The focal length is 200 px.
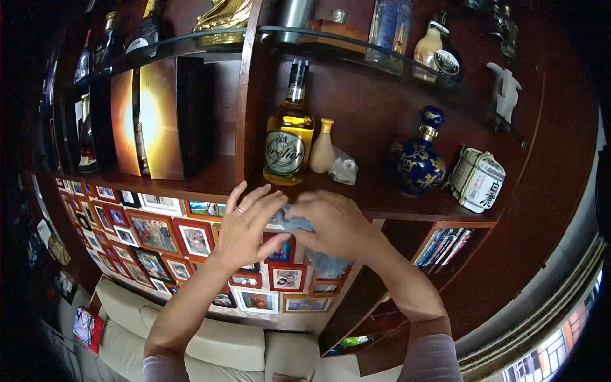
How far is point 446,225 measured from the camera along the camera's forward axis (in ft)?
1.416

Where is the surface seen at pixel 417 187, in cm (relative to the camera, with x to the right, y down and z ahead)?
(25.3, -1.8, 43.2)

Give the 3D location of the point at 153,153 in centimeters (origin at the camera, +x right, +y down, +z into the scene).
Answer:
(-34.6, -9.0, 30.6)

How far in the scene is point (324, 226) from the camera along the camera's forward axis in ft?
0.822

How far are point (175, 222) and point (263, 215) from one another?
0.544m

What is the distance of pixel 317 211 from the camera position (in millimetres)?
257

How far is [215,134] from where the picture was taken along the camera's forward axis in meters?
0.447

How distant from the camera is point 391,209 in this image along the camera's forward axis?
18.66 inches

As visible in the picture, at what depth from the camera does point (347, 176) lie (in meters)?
0.446

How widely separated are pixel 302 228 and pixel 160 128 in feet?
1.131

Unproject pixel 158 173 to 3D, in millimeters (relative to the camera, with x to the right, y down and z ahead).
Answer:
(-347, -47, 333)

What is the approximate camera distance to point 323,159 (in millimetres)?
463

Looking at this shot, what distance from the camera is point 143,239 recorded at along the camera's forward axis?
2.050ft

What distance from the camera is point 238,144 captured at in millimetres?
287

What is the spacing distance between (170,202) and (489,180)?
1.012 m
